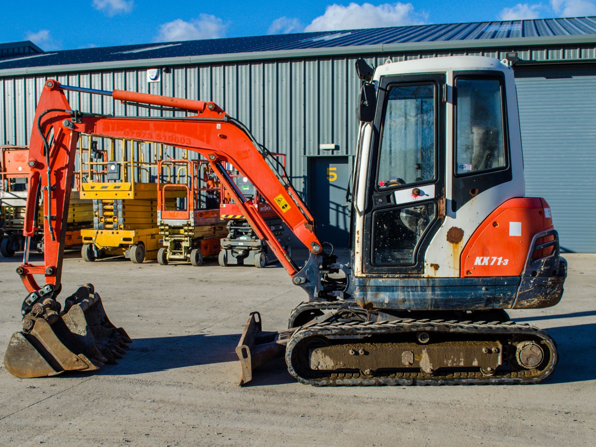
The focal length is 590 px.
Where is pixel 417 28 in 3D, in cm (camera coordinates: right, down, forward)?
(440, -720, 2198)

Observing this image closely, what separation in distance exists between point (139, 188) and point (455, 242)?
1076cm

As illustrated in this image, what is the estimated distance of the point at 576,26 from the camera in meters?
18.2

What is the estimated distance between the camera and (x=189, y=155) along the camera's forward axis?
759 inches

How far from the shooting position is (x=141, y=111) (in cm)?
1950

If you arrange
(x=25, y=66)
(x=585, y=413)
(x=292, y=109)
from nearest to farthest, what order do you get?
(x=585, y=413) → (x=292, y=109) → (x=25, y=66)

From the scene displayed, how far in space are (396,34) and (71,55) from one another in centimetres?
1369

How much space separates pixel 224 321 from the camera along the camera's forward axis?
8.23m

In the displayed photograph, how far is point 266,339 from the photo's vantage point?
6305mm

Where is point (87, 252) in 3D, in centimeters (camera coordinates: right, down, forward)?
(-532, 73, 1493)

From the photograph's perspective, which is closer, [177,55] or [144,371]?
[144,371]

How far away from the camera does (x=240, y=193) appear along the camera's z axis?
259 inches

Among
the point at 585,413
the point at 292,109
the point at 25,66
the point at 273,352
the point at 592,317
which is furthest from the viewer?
the point at 25,66

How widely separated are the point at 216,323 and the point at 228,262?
5908mm

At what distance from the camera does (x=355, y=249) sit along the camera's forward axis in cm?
553

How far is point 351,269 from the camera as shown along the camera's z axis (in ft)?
19.2

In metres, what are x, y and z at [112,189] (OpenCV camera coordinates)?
(-4.52, -0.84, 14.43)

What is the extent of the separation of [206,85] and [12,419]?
15199 mm

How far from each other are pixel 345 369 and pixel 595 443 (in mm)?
2132

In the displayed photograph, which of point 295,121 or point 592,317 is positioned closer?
point 592,317

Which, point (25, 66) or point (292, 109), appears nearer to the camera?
point (292, 109)

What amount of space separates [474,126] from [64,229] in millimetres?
4287

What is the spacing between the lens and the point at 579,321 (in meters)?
8.21
